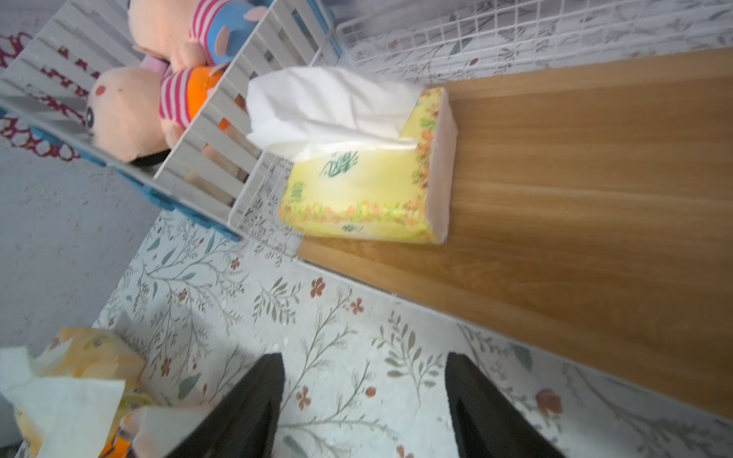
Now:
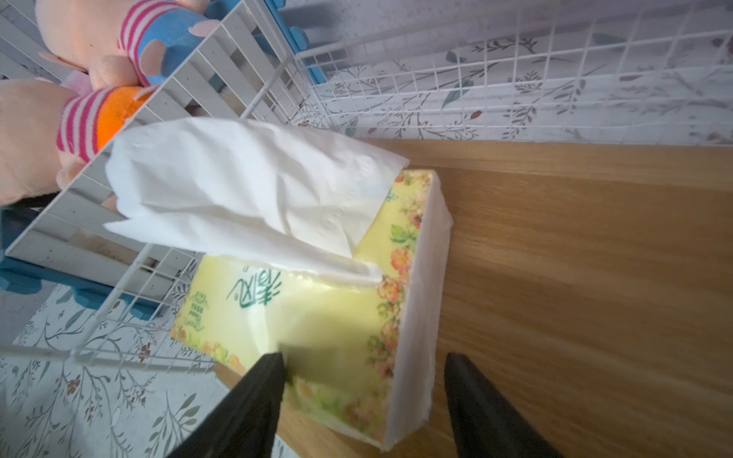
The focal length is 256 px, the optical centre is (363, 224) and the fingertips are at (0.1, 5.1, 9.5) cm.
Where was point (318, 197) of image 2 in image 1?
[373, 110]
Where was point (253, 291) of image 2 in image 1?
[339, 165]
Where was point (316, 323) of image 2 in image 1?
[380, 172]
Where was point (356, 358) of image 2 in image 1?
[406, 182]
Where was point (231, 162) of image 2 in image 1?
[318, 92]
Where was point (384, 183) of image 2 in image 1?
[413, 97]
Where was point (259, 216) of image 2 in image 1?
[338, 123]
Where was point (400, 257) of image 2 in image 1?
[427, 133]
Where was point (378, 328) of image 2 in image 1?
[417, 167]
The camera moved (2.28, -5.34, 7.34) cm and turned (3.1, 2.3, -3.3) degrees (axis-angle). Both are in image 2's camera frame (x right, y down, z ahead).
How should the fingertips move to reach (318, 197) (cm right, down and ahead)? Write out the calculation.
Match in image 1: (373, 110)
Lens distortion: small, but non-square pixels can throw off triangulation
Depth ≈ 10.6 cm
Right of the camera = (x − centre x) × depth ÷ focal length = (318 − 363) × 10.6 ÷ 256 = -1.9 cm
Down from the camera = (y − centre y) × depth ÷ focal length = (197 − 224) × 10.6 ÷ 256 = -1.1 cm
Offset = (right, down, depth) − fingertips = (-1.9, -1.1, 10.6) − (0.1, 5.1, 9.5) = (-2.0, -6.2, 1.1) cm
Is that point where the fingertips would close? no
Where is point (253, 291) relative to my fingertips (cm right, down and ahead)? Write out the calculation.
Match in image 1: (339, 165)
Lens distortion: small, but non-square pixels can throw off triangulation
Depth ≈ 10.3 cm
Right of the camera ≈ -4.4 cm
Down from the camera ≈ 2.5 cm
Offset = (right, down, depth) − fingertips = (-4.4, 2.5, 10.3) − (0.1, 5.1, 9.5) = (-4.5, -2.6, 0.8) cm
Is that point where the fingertips would close? no
